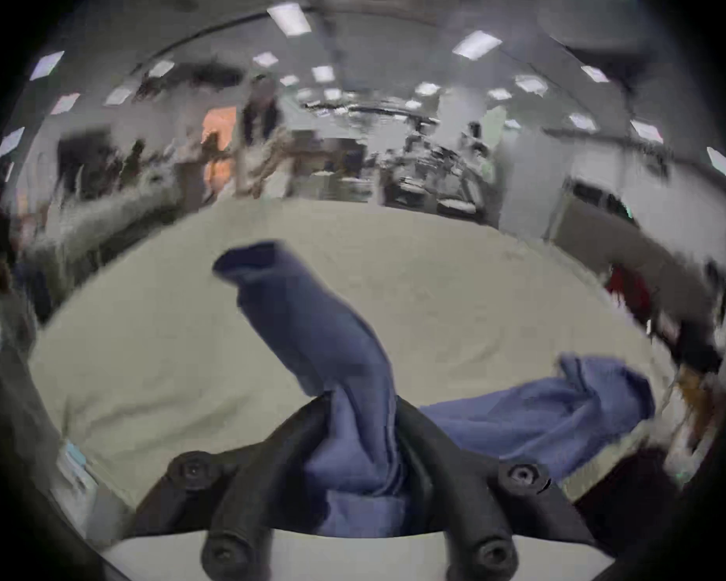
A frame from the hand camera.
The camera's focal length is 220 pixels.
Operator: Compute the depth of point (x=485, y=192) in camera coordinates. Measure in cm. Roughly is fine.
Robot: 320 cm
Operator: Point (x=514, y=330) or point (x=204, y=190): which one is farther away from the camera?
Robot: point (x=204, y=190)
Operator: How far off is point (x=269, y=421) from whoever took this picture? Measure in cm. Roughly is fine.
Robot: 19 cm
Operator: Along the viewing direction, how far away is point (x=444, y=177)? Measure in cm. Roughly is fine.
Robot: 342 cm
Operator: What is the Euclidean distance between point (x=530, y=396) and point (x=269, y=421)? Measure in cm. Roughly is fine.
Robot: 30 cm
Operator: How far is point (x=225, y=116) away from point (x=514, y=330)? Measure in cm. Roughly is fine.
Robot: 732 cm
